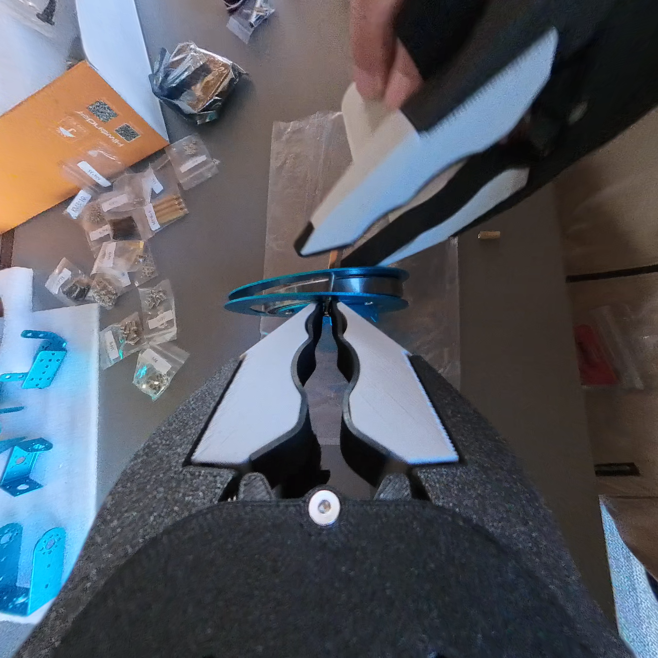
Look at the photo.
Comparing the surface at <343, 3> with the surface at <542, 228>, the nearer to the camera is the surface at <542, 228>.
The scene depth at the surface at <288, 268> is 262 mm.
The surface at <346, 439> has a depth from the camera of 75 mm.
The surface at <240, 189> appears at a camera distance of 282 mm.
The camera sees the surface at <84, 269> at a depth of 310 mm.
